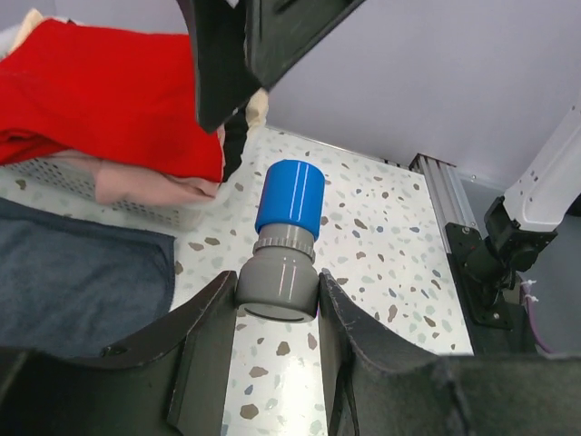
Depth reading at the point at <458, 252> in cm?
It's 61.3 centimeters away.
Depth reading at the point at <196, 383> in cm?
It's 8.1 centimeters away.
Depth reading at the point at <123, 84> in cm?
It's 42.1 centimeters away.
